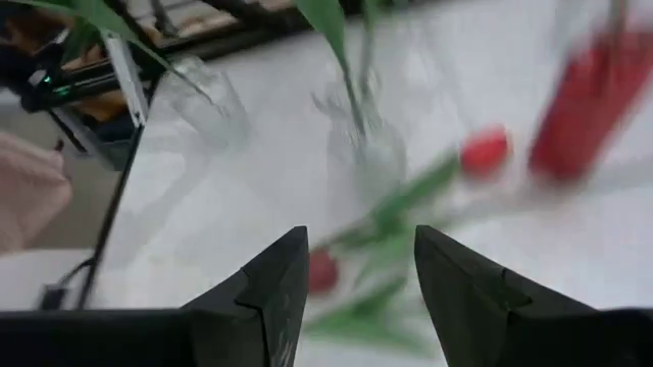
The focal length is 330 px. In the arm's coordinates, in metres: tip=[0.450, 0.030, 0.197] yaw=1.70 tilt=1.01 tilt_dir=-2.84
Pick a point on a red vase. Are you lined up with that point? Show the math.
Red vase: pixel (606, 72)
Going straight down, the gripper lands at: (407, 347)
Offset right in the image ~ 0.149 m
Offset up in the image ~ 0.128 m
Image right, in the arm's axes = (cos(yaw), sin(yaw)) = (cos(1.70), sin(1.70)) = (-0.129, 0.992)
Image up, in the arm's axes = (-sin(yaw), cos(yaw)) = (-0.992, -0.129)
Move = offset right * image right + offset up * image up = 0.149 * (-0.129, 0.992) + 0.128 * (-0.992, -0.129) = (-0.146, 0.131) m
Target = tip + move = (0.450, 0.030) + (-0.146, 0.131) = (0.304, 0.161) m
Distance to move = sqrt((-0.146)**2 + 0.131**2) = 0.196 m
Lined up (within 0.02 m)? 0.196 >= 0.02, so no
